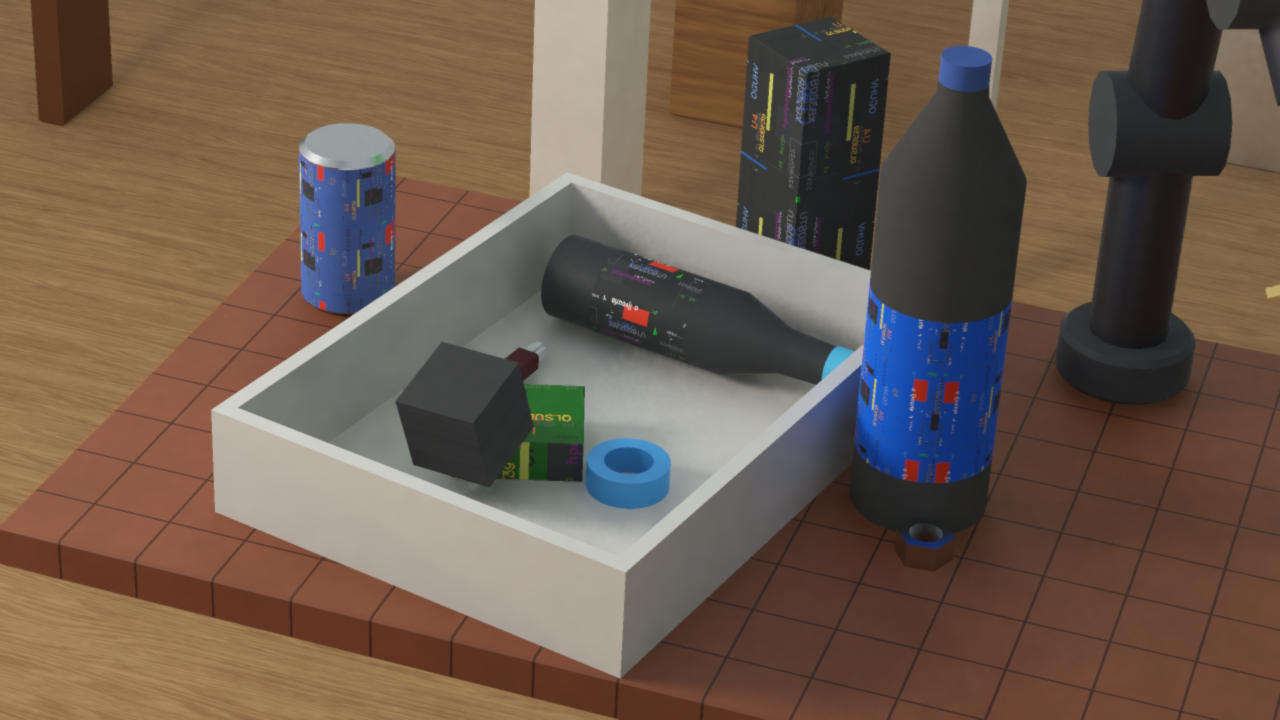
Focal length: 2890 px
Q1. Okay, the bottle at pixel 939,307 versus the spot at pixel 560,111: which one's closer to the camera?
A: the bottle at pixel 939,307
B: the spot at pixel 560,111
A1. A: the bottle at pixel 939,307

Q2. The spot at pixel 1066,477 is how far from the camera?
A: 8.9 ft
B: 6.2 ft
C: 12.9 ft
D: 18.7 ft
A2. B: 6.2 ft

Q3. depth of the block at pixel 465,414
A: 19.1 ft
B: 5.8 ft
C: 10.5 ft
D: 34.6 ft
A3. B: 5.8 ft

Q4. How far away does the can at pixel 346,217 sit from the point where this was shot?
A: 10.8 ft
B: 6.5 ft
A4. B: 6.5 ft

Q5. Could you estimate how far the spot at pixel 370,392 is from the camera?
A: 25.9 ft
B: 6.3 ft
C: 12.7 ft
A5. B: 6.3 ft

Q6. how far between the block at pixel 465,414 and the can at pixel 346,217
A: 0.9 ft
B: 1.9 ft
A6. A: 0.9 ft

